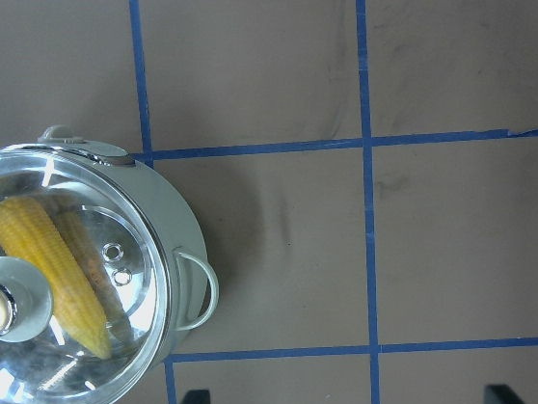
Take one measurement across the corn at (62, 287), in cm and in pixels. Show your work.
True span ≈ 17.5 cm
Endpoints: (4, 201), (109, 357)
Apparent span = sqrt((109 - 4)^2 + (357 - 201)^2) = 188 px
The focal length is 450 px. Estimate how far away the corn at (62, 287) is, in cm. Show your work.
Depth = focal length * true span / apparent span = 450 * 17.5 / 188 = 41.9 cm
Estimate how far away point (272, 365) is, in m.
0.52
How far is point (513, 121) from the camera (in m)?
0.48
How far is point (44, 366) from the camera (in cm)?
39.6
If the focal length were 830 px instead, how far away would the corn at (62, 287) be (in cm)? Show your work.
Depth = focal length * true span / apparent span = 830 * 17.5 / 188 = 77.3 cm
